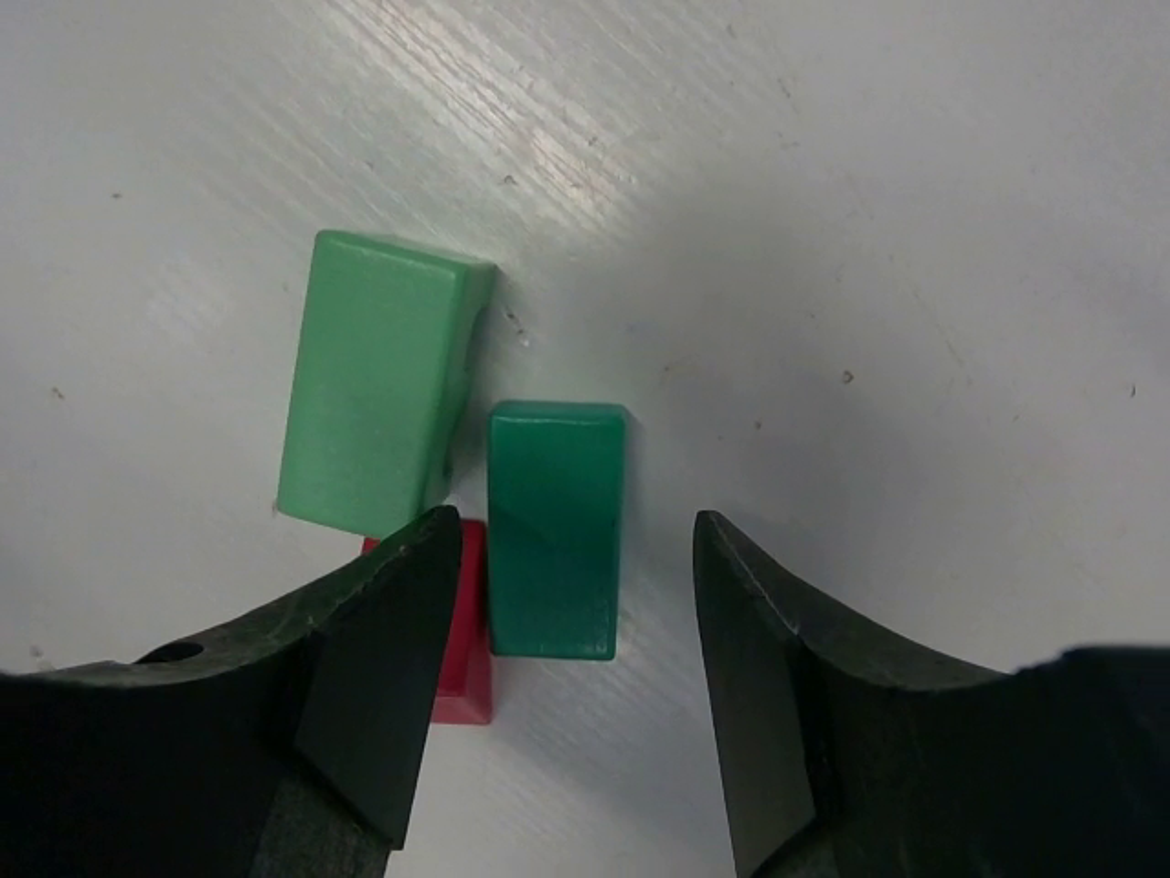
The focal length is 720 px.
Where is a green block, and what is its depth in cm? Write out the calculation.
Pixel: (392, 306)
Opposite edges: (344, 529), (408, 245)
Apparent span = √((408 - 344)² + (529 - 245)²) = 291 px
True span ≈ 5.8 cm
Distance = focal length · true span / apparent span = 720 · 5.8 / 291 = 14.4 cm
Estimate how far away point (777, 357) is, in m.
0.16
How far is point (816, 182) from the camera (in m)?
0.15
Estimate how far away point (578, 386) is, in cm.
16.6
